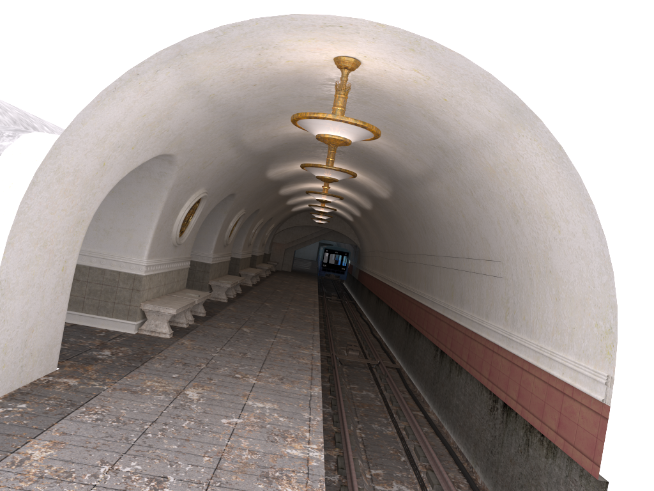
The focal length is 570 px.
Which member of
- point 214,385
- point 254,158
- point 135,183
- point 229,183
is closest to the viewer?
point 214,385

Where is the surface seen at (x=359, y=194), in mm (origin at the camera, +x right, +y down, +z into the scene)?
(1057, -1653, 18207)

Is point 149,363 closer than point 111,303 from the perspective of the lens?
Yes

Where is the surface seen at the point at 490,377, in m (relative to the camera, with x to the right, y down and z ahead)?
(2.41, 1.95, 8.37)

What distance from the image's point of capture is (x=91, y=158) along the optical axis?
586 centimetres

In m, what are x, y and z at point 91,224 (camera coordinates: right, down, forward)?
(-3.87, -0.34, 9.32)

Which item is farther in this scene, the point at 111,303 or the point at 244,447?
the point at 111,303

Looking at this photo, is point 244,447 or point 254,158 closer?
point 244,447

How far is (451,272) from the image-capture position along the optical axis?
37.3 feet

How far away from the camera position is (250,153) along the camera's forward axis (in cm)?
1102

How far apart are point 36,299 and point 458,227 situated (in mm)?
6845

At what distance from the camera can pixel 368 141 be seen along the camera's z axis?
10240 millimetres

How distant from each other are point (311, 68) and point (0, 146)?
4028 mm

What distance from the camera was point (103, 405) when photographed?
224 inches

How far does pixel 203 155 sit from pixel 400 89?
3735mm

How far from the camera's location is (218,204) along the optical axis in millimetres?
14835

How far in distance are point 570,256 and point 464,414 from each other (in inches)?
181

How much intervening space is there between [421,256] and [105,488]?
11247 mm

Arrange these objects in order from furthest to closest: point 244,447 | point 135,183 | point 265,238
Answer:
point 265,238 > point 135,183 > point 244,447

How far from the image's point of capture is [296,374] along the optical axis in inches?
331

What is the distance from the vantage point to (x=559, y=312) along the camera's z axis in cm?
634

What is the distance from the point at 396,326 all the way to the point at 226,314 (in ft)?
22.2

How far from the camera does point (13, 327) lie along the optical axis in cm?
546
